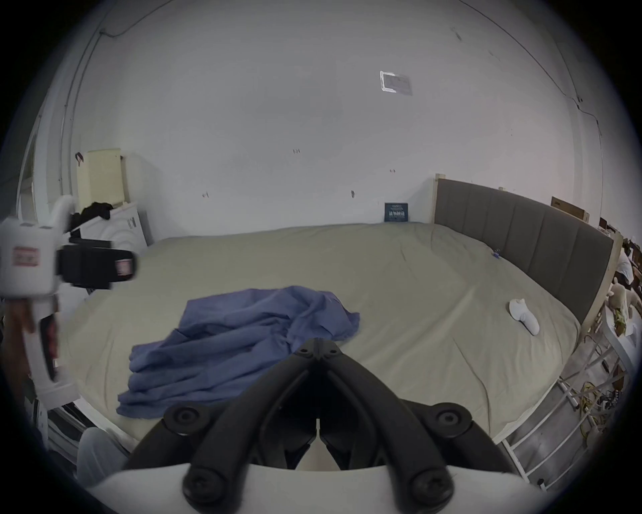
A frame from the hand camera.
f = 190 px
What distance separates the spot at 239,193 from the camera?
1.095 m

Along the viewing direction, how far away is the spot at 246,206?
1.133 m

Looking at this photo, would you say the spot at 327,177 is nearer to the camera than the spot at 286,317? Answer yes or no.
No

